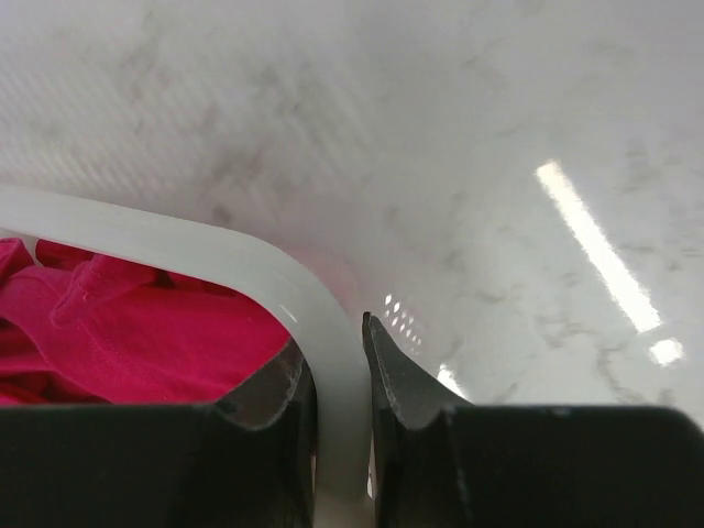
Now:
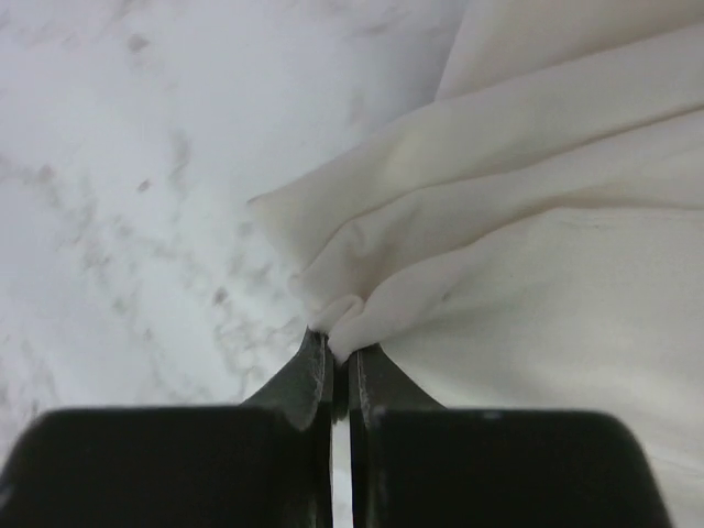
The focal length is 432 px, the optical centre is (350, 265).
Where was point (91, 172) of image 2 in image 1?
hidden
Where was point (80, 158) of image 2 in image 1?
hidden
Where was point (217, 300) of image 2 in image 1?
hidden
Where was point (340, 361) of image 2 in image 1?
on the gripper
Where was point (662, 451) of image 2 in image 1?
out of view
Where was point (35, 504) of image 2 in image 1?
on the gripper
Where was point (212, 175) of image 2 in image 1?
hidden
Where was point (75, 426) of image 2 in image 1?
on the gripper
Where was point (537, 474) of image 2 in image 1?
on the gripper
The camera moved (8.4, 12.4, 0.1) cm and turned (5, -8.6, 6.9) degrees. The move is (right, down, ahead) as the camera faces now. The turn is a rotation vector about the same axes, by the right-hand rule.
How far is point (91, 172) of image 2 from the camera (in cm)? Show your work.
Same point in image 1: hidden, so can't triangulate
Depth by eye ≈ 28.2 cm
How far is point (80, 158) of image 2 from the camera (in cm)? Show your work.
Same point in image 1: hidden, so can't triangulate
Depth by eye ≈ 28.3 cm
